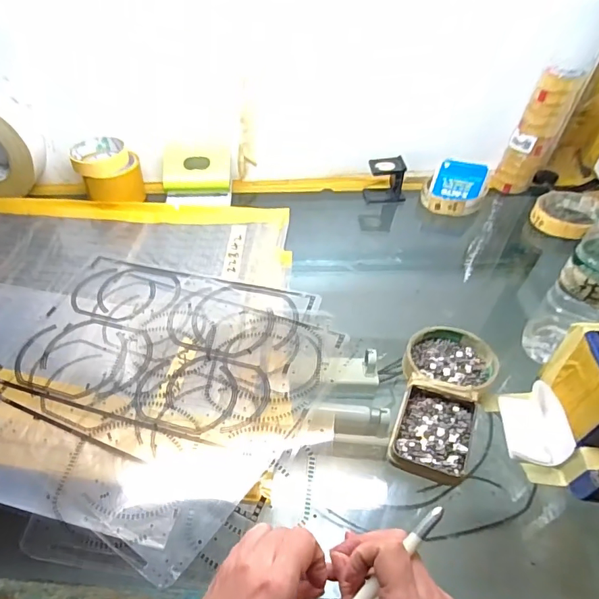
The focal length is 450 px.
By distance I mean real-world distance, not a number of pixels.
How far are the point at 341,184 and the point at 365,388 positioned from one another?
32.5 cm

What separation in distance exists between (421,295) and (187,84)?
524 mm

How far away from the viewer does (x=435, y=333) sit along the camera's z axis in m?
0.506

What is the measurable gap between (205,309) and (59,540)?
290mm

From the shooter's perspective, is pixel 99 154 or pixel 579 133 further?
pixel 579 133

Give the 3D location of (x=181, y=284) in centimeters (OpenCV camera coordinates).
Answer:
(-14.9, -1.4, 55.2)

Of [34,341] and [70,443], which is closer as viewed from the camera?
[70,443]

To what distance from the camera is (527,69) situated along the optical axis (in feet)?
2.445

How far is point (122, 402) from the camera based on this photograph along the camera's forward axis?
0.405m

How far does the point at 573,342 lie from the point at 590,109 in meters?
0.504

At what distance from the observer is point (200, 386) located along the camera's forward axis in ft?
1.406

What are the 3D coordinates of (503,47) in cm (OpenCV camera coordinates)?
(26.1, -32.4, 75.6)

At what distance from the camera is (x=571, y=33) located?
2.363ft

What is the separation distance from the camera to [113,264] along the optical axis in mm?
581

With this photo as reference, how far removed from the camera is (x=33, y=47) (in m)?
0.672

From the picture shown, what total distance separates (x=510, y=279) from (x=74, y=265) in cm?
78.8

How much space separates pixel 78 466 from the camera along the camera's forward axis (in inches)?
13.56

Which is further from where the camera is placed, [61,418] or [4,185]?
[4,185]

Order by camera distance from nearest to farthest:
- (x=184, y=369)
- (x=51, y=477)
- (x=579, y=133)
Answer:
(x=51, y=477) < (x=184, y=369) < (x=579, y=133)

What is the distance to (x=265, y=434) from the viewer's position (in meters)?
0.387

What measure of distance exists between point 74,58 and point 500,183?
66.3cm

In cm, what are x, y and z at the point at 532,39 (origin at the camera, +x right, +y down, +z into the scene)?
(29.0, -32.3, 74.0)

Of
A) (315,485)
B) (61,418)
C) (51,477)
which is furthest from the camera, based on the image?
(315,485)
